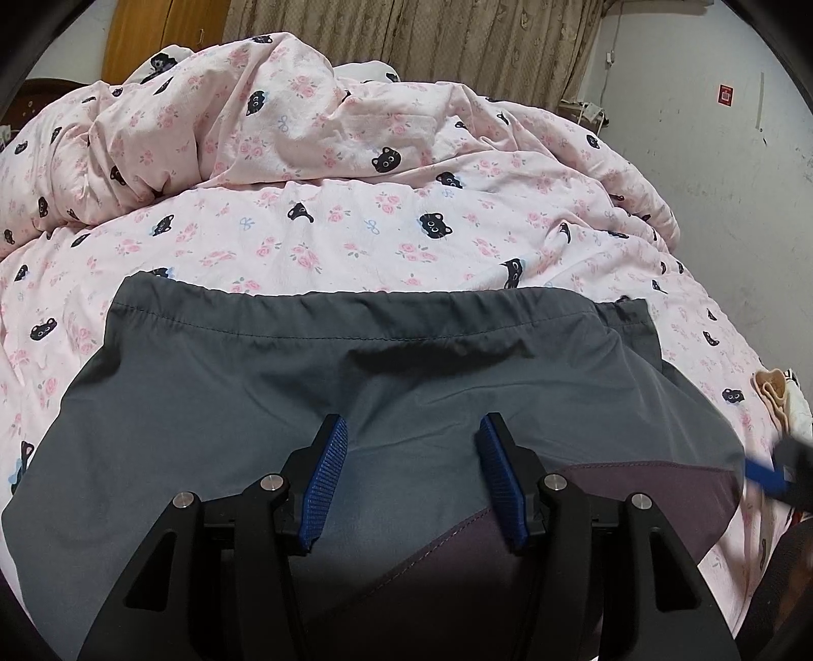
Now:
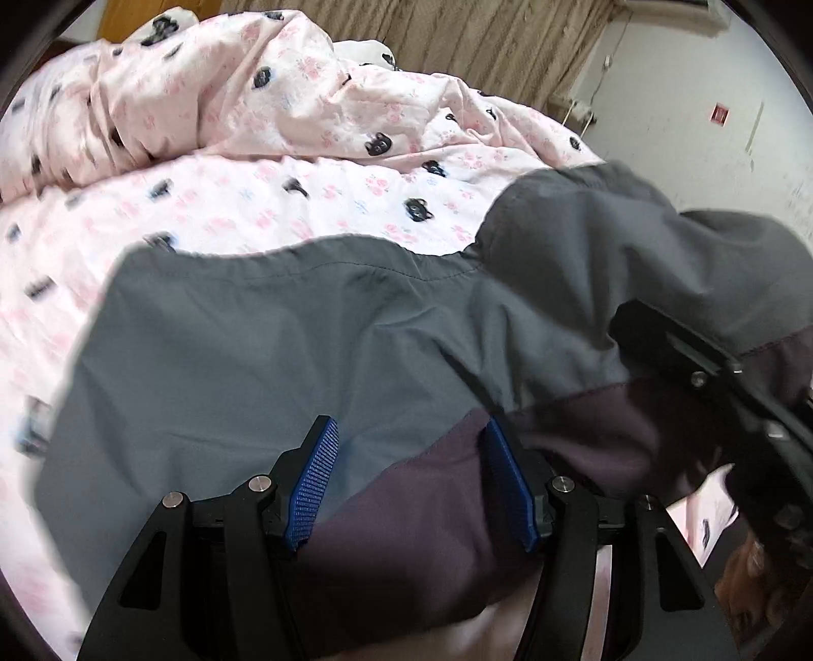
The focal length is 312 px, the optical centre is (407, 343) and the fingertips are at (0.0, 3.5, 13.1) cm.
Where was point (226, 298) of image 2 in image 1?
[225, 332]
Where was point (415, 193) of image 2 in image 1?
[430, 207]
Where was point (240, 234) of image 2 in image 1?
[239, 266]
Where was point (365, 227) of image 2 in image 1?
[377, 248]
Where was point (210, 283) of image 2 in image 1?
[207, 317]
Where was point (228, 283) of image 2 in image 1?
[228, 317]
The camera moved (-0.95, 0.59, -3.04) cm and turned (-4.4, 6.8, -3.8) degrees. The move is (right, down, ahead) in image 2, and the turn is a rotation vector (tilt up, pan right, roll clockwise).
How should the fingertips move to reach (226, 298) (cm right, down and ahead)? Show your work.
Same point in image 1: (225, 332)
Lens distortion: too large to triangulate
Estimated depth ≈ 12.2 cm
Right of the camera ≈ -8.1 cm
Down from the camera ≈ -2.0 cm
From the fingertips = (right, down, depth) − fingertips = (-8.1, -2.0, 12.2) − (0.0, 3.5, 13.1) = (-8.1, -5.5, -0.9) cm
Between the fingers? no
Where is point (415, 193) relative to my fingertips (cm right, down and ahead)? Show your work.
Same point in image 1: (430, 207)
Lens distortion: too large to triangulate
Estimated depth ≈ 31.0 cm
Right of the camera ≈ 0.8 cm
Down from the camera ≈ -16.2 cm
From the fingertips = (right, down, depth) − fingertips = (0.8, -16.2, 31.0) − (0.0, 3.5, 13.1) = (0.8, -19.7, 17.9) cm
Between the fingers? no
